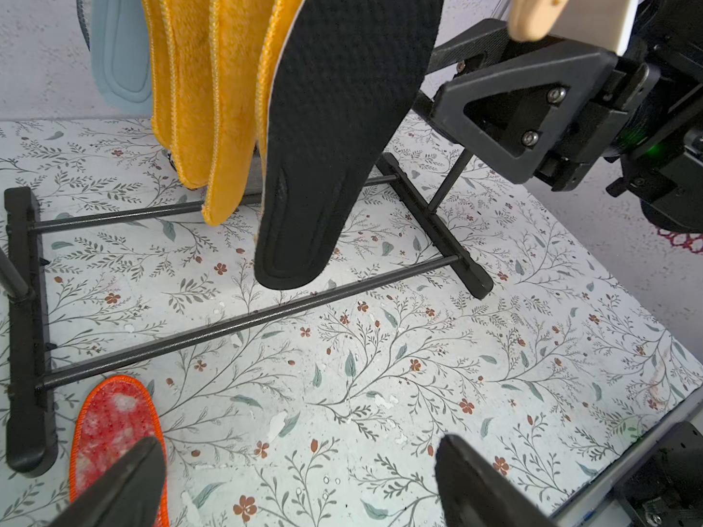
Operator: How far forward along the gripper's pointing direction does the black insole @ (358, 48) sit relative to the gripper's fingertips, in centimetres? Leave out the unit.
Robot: 9.8
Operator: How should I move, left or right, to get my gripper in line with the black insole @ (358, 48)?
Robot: right
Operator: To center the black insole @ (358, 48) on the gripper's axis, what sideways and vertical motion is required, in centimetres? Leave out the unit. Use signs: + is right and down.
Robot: 2.1, -10.5
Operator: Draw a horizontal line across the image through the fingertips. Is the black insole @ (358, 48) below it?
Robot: no
